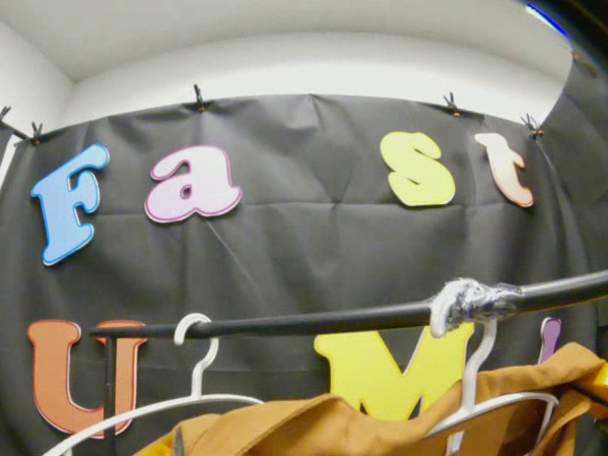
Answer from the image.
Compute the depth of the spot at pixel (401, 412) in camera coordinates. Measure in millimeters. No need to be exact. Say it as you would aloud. four hundred seventy-one millimetres
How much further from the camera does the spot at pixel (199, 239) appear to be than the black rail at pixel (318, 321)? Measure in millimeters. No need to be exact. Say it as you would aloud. three hundred ninety-nine millimetres
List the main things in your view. Colourful letters, dark backdrop, clips, black rail, white hangers, tan-orange garment
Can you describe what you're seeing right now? I see a brownish-orange garment and white hangers by a black rail, in front of a dark backdrop decorated with large colourful letters.
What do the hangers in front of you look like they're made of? White plastic
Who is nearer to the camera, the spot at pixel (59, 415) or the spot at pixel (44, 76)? the spot at pixel (59, 415)
